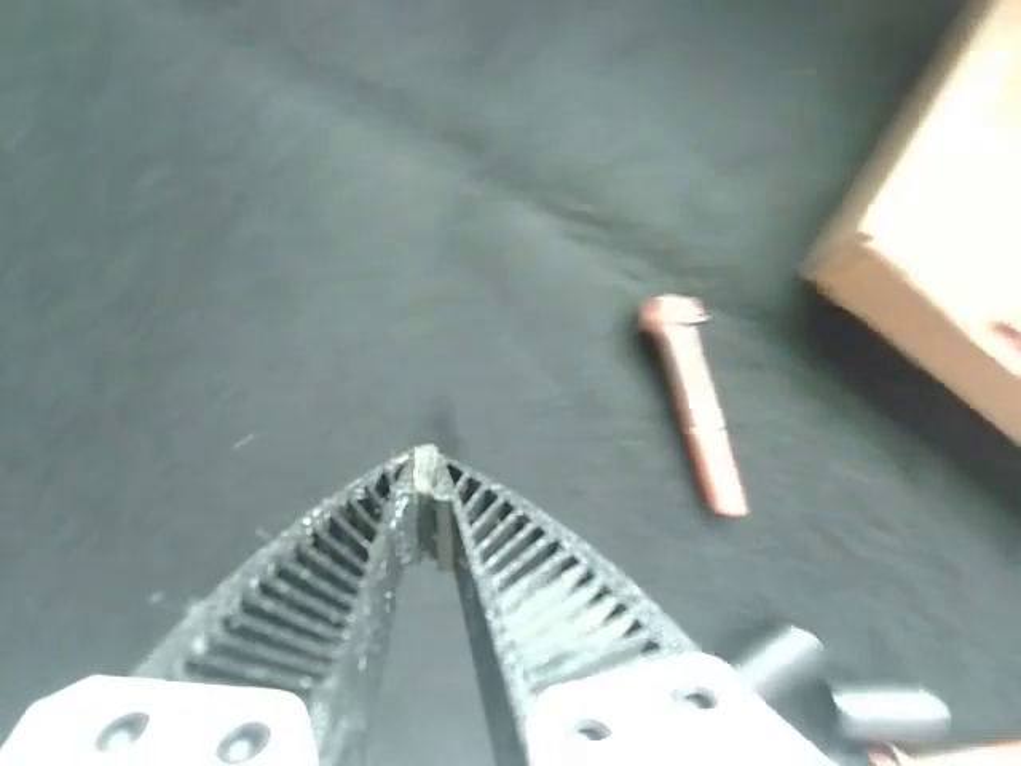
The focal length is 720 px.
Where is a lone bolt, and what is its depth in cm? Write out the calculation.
Location: (694, 402)
Edges: (664, 296), (744, 514)
Apparent span = sqrt((744 - 664)^2 + (514 - 296)^2) = 232 px
Real span: about 7.7 cm
Depth = focal length * real span / apparent span = 720 * 7.7 / 232 = 23.9 cm
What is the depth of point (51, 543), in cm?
20.2
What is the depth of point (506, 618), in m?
0.092
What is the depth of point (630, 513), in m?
0.233
